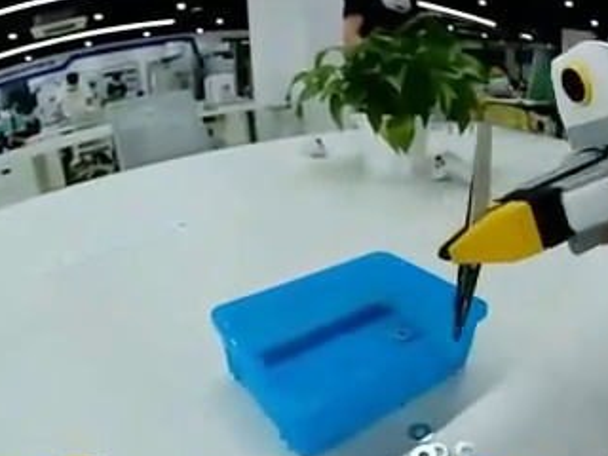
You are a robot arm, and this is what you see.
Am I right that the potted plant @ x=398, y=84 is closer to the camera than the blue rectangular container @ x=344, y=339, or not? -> No
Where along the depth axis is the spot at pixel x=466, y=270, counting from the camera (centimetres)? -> 19.8 cm
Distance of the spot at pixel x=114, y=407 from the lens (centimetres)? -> 24.8 cm
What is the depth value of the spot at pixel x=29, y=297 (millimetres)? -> 401 mm
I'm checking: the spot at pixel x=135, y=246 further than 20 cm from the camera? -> Yes
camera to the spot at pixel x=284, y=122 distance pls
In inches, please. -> 127.8 in
